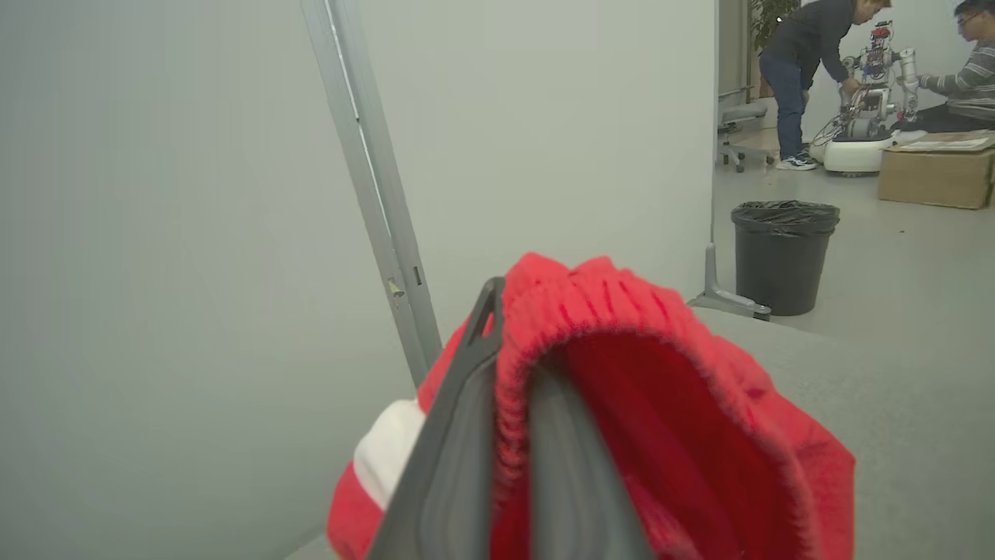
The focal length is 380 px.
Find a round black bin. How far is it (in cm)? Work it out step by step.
Position in the image: (784, 257)
Edge pixels: (785, 201), (785, 316)
Size in the image = 316 - 201 = 115 px
True size ≈ 36.4 cm
Distance = focal length * true size / size in the image = 380 * 36.4 / 115 = 120.3 cm
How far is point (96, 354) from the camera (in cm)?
42.9
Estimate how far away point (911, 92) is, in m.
2.604
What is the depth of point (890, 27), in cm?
259.5
